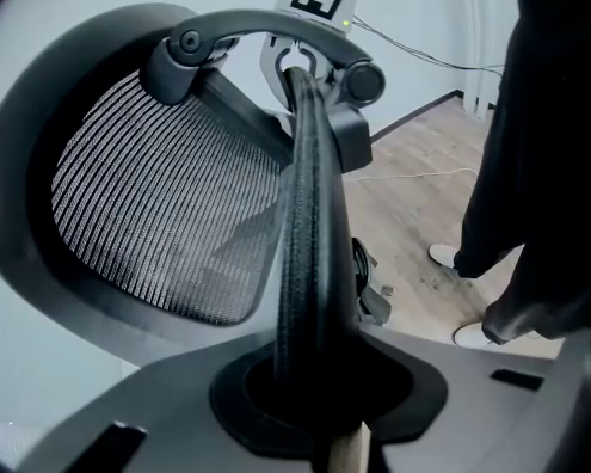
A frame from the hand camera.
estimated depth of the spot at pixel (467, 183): 92.1 cm
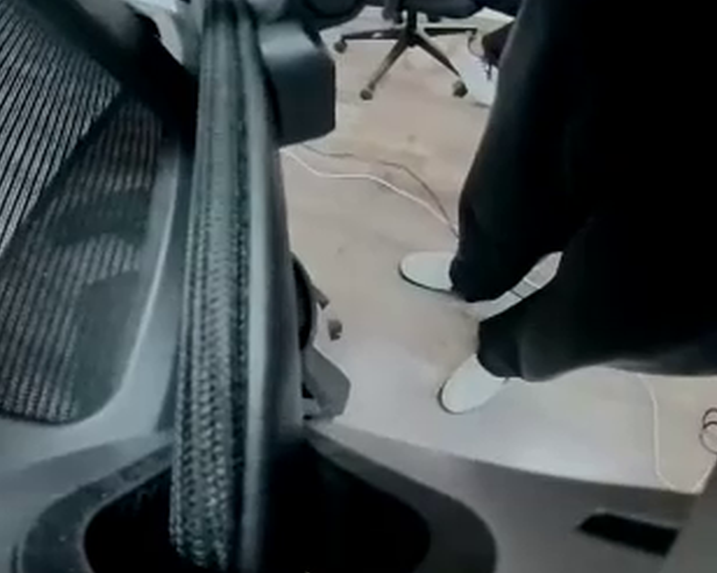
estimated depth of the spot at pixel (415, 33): 147.5 cm
